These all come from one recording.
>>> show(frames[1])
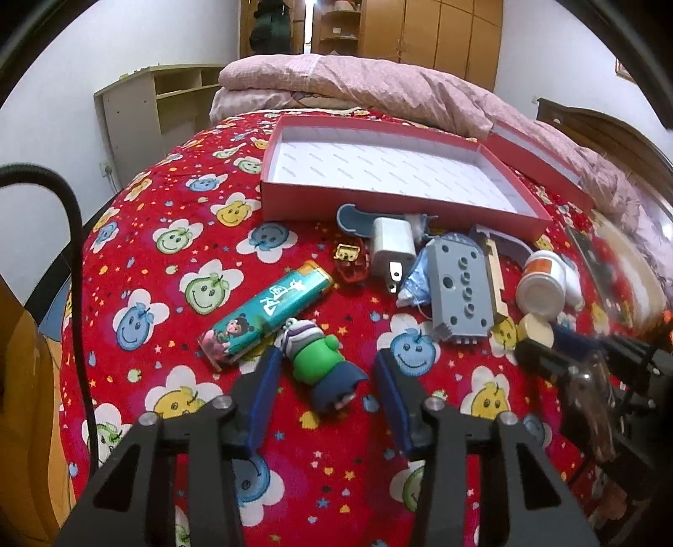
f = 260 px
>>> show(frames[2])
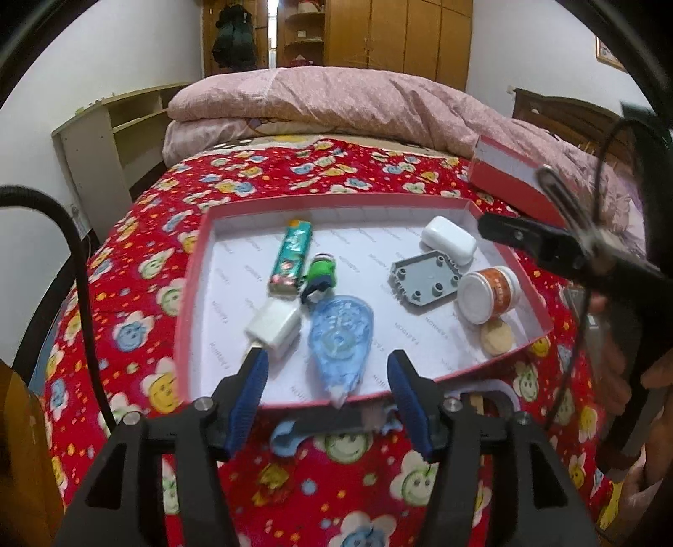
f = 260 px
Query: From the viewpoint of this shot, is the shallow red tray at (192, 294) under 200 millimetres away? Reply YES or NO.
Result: YES
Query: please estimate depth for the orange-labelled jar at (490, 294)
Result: 160 millimetres
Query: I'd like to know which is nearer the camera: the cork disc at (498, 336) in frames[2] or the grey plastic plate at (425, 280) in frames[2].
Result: The cork disc
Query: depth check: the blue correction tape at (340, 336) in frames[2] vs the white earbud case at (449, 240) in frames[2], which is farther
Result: The white earbud case
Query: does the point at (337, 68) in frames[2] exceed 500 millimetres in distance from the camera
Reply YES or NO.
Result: YES
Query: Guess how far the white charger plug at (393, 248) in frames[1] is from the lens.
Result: 142 millimetres
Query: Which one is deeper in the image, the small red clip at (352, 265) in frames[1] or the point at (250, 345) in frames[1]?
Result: The small red clip at (352, 265) in frames[1]
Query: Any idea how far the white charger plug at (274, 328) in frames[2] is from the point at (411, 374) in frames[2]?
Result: 86 millimetres
